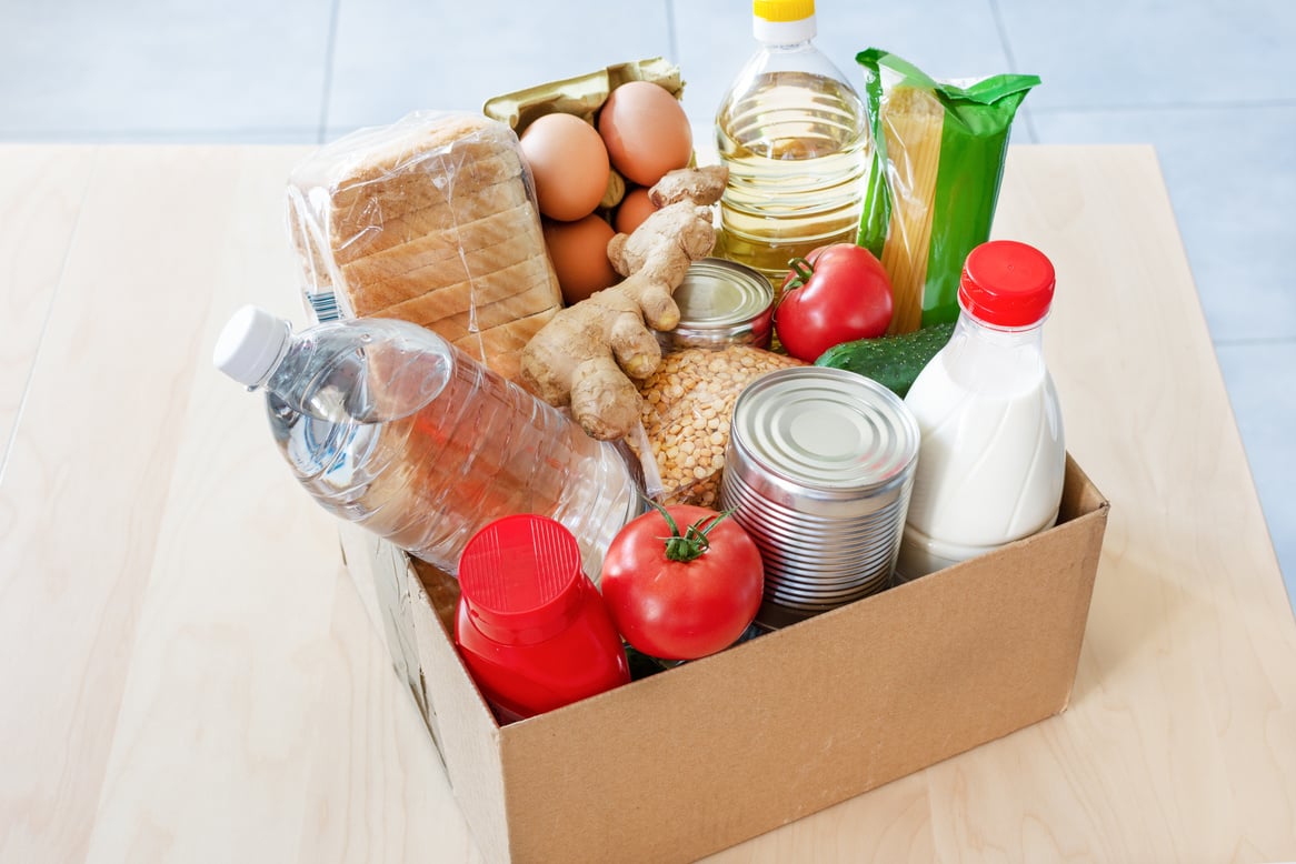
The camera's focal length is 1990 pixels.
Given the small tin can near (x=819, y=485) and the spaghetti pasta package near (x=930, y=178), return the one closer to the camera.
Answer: small tin can
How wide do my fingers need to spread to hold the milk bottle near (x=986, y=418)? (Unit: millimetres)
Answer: 69
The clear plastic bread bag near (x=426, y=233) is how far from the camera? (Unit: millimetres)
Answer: 963
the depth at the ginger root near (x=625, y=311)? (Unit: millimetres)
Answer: 969
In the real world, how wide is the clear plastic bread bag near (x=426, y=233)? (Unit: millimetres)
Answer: 109
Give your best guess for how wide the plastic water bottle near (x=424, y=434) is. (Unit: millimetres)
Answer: 90
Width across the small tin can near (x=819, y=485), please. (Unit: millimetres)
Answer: 83
